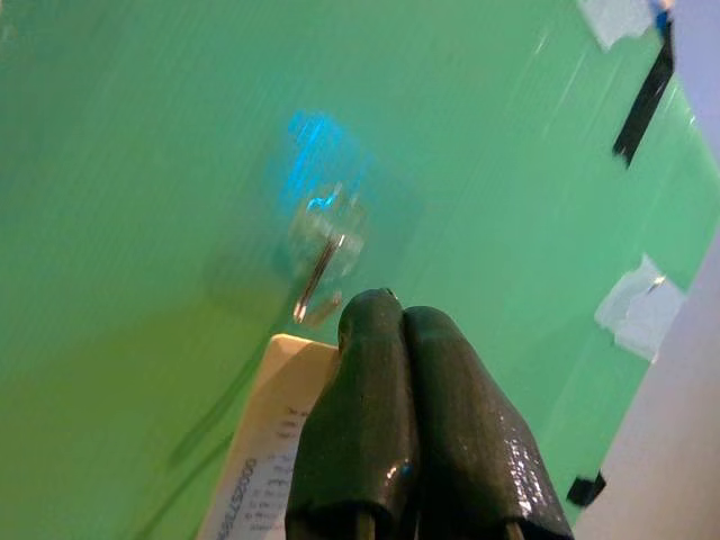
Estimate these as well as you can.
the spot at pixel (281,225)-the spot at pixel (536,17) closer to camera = spot at pixel (281,225)
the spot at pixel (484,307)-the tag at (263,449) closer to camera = tag at (263,449)
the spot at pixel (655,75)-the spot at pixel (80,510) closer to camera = spot at pixel (80,510)
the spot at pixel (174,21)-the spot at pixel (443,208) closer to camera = spot at pixel (174,21)
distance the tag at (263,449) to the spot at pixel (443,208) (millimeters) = 93
